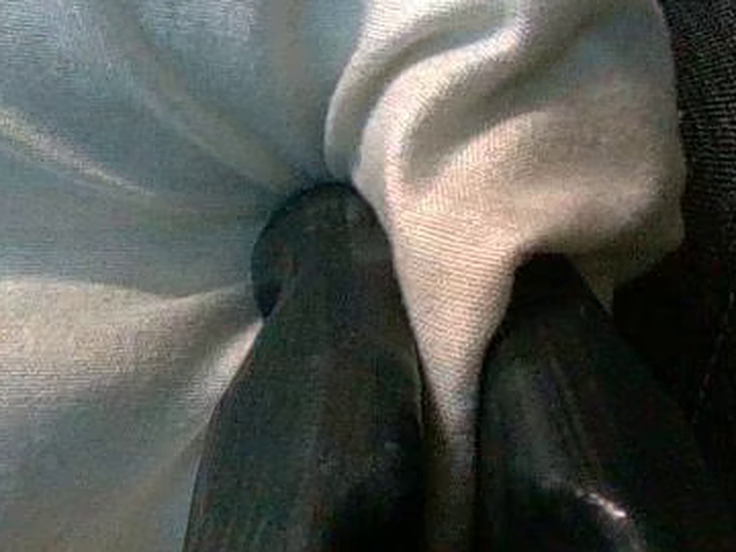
the spot at pixel column 518, row 448 or the pillow at column 7, row 113 nearer camera: The spot at pixel column 518, row 448.
measured depth of the spot at pixel column 248, row 86: 8.3 cm.
range to the spot at pixel column 178, row 338: 9.2 cm.
the spot at pixel column 90, row 144 depth from viewpoint: 8.8 cm.
camera range to the spot at pixel column 266, row 238: 8.8 cm.
depth to the spot at pixel column 182, row 430: 9.1 cm.
depth to the spot at pixel column 217, row 162: 9.0 cm.
